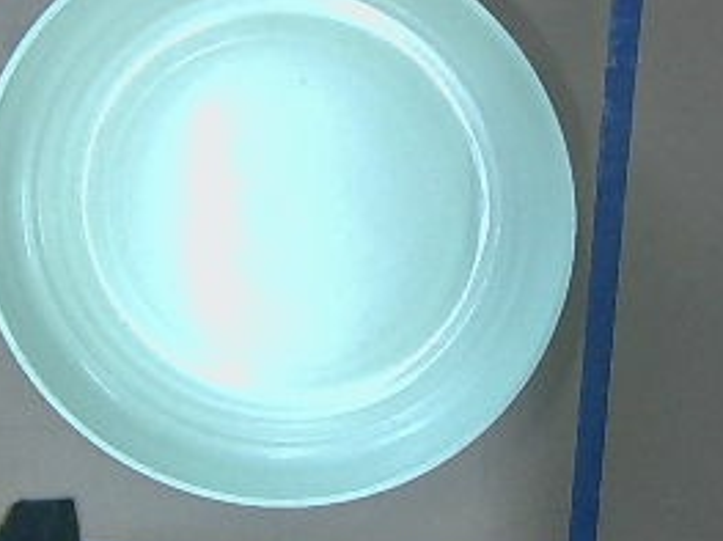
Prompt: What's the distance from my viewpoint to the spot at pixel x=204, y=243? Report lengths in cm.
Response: 43.9 centimeters

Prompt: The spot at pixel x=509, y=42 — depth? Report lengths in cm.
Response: 39.7 centimeters

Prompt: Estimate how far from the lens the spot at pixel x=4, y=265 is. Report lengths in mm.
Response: 429 millimeters

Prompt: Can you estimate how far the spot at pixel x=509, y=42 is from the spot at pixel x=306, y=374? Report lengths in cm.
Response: 13.6 centimeters

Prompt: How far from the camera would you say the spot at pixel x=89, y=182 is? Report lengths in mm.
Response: 433 millimeters

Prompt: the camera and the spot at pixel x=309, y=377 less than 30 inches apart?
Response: yes

